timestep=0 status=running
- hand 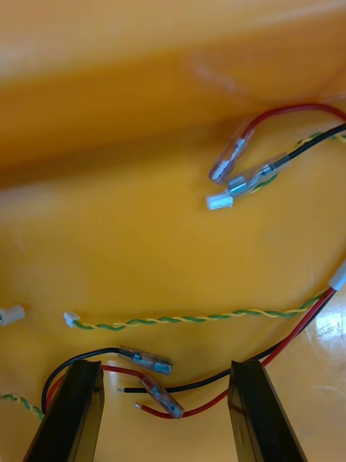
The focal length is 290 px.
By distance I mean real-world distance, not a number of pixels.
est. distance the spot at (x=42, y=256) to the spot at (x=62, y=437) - 6 cm
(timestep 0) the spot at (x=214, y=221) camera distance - 10 cm
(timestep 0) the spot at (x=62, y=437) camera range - 7 cm
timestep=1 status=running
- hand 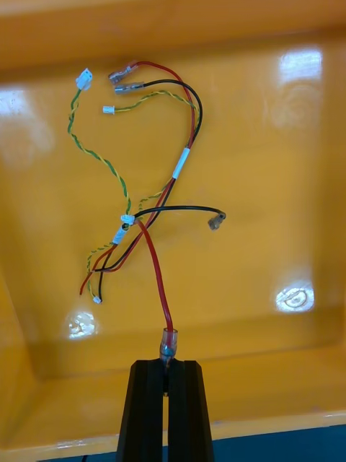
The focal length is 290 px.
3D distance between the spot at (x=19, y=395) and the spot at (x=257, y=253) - 25 cm
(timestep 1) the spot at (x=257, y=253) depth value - 24 cm
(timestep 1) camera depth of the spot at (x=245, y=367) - 27 cm
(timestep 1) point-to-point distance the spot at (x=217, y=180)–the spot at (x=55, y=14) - 14 cm
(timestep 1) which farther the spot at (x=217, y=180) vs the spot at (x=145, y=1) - The spot at (x=217, y=180)
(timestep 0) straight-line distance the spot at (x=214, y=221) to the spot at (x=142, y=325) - 5 cm
